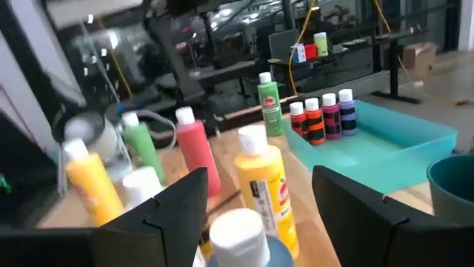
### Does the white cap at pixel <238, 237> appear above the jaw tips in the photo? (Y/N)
N.

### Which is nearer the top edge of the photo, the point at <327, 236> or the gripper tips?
The gripper tips are nearer the top of the photo than the point at <327, 236>.

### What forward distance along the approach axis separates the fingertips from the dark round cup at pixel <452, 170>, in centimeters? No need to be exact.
10 centimeters or so.

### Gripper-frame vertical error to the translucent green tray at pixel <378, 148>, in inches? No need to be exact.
It's 5 inches down in the gripper's frame.

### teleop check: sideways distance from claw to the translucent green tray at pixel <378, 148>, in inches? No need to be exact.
Looks like 10 inches to the right.

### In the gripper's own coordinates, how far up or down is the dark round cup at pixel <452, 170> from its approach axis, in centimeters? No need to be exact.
You'd move 5 centimeters down.

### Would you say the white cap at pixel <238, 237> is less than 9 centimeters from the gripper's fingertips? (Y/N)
Y.

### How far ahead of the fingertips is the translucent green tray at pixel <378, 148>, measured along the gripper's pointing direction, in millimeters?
324 millimeters from the fingertips.

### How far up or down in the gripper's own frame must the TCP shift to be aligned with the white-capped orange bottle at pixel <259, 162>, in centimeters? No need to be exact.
Move the gripper 5 centimeters down.

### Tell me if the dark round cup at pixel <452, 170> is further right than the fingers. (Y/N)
Y.

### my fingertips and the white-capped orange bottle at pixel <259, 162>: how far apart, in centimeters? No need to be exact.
roughly 12 centimeters

